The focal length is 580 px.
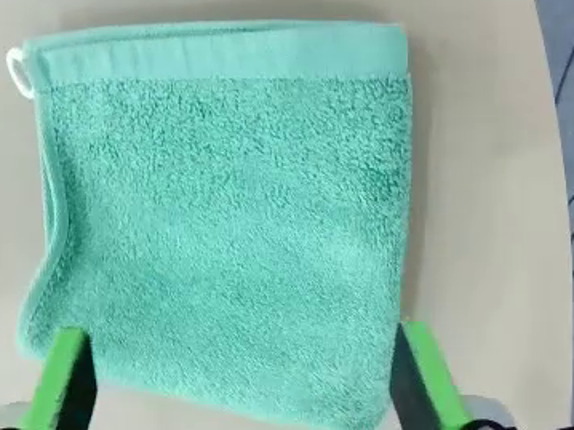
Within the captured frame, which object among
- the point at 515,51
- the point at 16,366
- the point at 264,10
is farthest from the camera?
the point at 16,366

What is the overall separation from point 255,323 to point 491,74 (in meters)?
0.140

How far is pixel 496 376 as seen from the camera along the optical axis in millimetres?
247

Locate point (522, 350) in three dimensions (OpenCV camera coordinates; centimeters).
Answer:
(10.5, 6.1, 24.0)

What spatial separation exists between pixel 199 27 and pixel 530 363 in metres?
0.205

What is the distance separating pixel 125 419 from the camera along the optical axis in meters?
0.322

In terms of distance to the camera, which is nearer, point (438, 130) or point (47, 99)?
point (438, 130)

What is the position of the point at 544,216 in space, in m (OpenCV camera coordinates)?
(0.107, 0.001, 0.224)

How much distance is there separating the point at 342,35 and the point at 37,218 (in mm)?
203

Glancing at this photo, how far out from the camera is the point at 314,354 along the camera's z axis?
0.768 feet

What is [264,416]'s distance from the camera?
0.808 ft

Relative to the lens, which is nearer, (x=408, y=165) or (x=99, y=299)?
(x=408, y=165)

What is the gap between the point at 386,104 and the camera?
0.664ft

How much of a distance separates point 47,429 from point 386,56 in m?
0.162

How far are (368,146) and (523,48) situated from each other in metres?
0.077

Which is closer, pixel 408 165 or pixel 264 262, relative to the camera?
pixel 408 165

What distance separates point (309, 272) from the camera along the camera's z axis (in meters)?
0.233

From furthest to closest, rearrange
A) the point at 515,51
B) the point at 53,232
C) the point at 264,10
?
the point at 53,232
the point at 264,10
the point at 515,51

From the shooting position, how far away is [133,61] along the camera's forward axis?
0.788ft

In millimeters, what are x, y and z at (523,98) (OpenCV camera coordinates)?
(95, -45, 216)

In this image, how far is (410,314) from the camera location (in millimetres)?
251

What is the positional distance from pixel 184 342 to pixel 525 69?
18.2cm

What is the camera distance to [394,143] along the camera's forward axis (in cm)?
20.7
